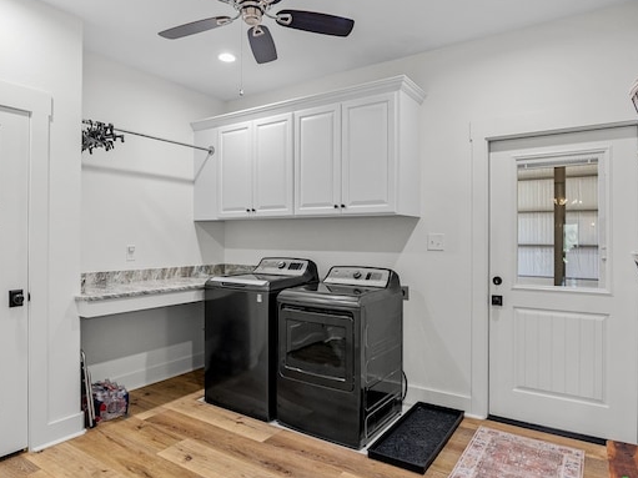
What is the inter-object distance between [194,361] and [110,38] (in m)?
2.91

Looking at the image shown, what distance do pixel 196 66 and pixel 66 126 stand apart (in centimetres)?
124

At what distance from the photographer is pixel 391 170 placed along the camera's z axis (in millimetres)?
3046

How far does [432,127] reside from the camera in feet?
10.8

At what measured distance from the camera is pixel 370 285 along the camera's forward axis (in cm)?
332

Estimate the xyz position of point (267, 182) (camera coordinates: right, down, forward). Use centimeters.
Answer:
(-43, -47, 368)

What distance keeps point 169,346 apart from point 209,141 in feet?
6.40

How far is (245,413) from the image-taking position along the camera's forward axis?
3177mm

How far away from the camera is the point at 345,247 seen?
3.67m

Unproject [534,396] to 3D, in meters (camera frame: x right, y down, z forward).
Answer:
(1.49, 1.08, 2.94)

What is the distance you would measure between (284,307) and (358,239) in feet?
3.06

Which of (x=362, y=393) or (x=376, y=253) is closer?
(x=362, y=393)

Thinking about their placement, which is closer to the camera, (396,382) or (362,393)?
(362,393)

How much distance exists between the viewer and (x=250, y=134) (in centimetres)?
378

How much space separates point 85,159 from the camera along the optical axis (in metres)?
3.38

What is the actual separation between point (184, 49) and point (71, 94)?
0.89m

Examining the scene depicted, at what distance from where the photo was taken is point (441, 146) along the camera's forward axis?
3.25 metres

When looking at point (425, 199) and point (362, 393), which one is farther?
point (425, 199)

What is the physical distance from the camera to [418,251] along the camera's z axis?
10.9 feet

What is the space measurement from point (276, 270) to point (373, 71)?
188cm

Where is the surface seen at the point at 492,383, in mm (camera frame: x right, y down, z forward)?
(1253, 1045, 3091)
